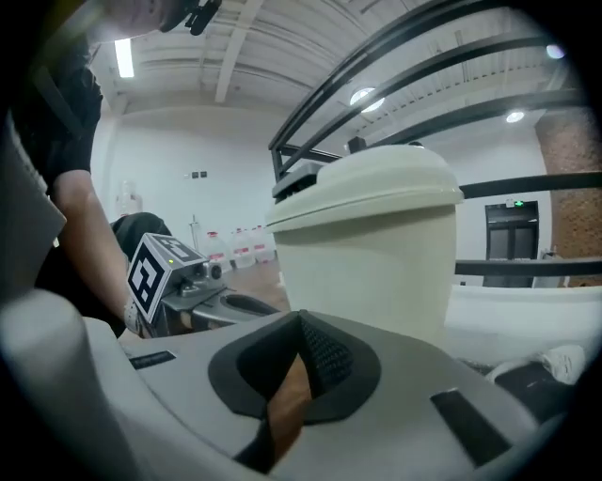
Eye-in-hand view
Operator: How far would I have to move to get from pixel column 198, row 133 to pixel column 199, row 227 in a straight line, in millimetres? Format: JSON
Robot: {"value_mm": 1666}
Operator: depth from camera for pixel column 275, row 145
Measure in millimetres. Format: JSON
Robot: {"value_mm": 932}
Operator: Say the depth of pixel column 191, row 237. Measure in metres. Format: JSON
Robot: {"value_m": 1.809}
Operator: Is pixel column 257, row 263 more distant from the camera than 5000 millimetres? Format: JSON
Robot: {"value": false}
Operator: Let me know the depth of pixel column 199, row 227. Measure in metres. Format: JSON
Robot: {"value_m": 1.878}
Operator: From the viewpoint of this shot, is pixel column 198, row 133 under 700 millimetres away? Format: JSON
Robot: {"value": false}
